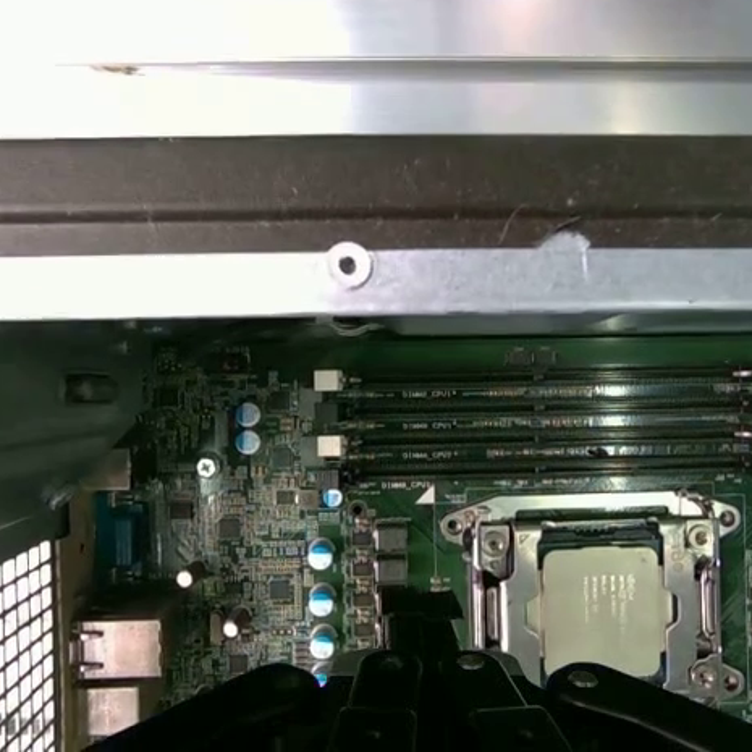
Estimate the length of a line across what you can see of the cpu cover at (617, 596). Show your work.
Physical span ≈ 8.3 cm
Opposite edges: (470, 598), (719, 596)
Apparent span = √((719 - 470)² + (598 - 596)²) = 249 px
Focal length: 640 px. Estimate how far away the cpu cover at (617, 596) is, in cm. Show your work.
Depth = focal length · physical span / apparent span = 640 · 8.3 / 249 = 21.3 cm
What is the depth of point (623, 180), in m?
0.066
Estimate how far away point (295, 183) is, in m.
0.065
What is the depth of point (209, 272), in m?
0.066
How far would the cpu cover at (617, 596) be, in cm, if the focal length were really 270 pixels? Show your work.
Depth = focal length · physical span / apparent span = 270 · 8.3 / 249 = 9.0 cm
